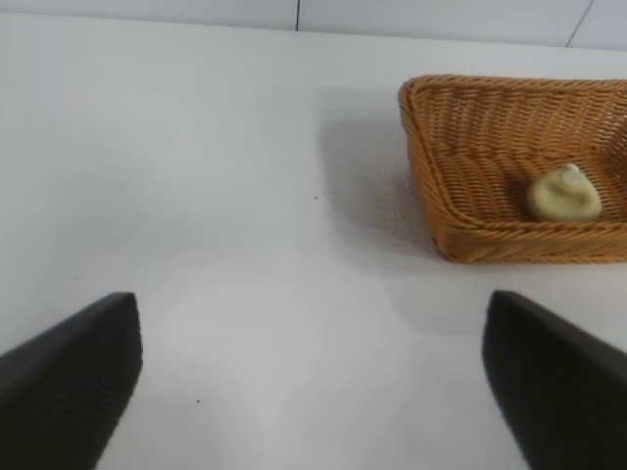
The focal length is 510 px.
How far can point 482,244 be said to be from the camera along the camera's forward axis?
0.381 metres

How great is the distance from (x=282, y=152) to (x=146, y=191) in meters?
0.142

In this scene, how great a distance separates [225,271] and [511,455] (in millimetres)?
252

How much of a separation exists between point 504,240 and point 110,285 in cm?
30.6

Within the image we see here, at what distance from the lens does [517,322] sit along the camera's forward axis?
0.353ft

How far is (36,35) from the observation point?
2.033ft

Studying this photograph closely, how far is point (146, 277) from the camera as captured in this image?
41.3 centimetres

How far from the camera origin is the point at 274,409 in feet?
1.152

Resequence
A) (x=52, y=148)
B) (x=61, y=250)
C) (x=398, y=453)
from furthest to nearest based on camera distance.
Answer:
(x=52, y=148)
(x=61, y=250)
(x=398, y=453)

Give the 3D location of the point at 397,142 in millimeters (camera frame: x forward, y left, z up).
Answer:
(560, -86, 88)

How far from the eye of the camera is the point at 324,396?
1.184 ft

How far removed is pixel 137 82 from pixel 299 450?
0.441 meters

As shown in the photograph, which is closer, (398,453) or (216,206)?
(398,453)

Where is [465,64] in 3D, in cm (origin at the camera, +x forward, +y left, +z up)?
(67.5, -19.4, 20.9)

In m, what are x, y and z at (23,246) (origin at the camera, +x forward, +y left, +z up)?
(0.422, 0.245, -0.020)

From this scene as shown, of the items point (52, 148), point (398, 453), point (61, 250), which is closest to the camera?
point (398, 453)

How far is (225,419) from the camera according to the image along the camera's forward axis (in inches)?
13.51

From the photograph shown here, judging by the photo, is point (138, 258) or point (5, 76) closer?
point (138, 258)

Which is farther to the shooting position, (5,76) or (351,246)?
(5,76)

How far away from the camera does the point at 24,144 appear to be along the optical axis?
1.640ft

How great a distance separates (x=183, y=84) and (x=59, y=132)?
145 mm

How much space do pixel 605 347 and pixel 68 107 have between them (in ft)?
1.871

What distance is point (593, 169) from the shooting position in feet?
1.757
